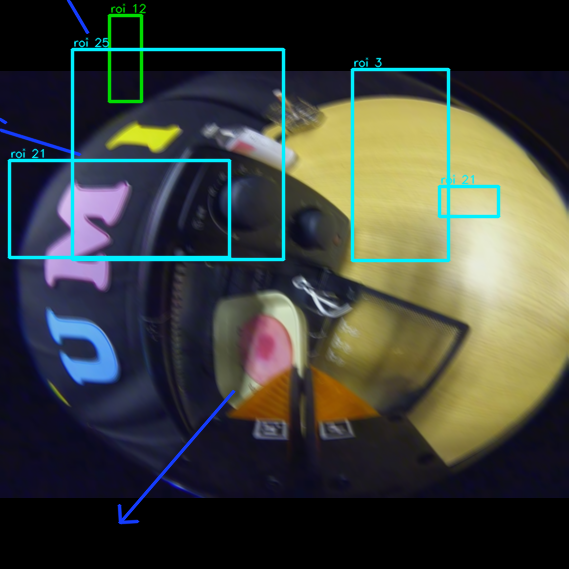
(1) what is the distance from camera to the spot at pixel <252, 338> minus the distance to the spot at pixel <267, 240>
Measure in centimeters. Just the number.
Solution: 5.7
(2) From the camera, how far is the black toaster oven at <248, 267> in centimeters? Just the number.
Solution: 13.7
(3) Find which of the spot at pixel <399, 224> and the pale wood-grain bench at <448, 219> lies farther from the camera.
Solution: spot at pixel <399, 224>
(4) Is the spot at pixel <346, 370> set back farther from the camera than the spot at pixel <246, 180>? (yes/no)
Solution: yes
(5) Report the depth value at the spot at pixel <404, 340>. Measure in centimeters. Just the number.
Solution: 16.3
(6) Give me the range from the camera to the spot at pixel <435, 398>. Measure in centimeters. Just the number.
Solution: 12.3
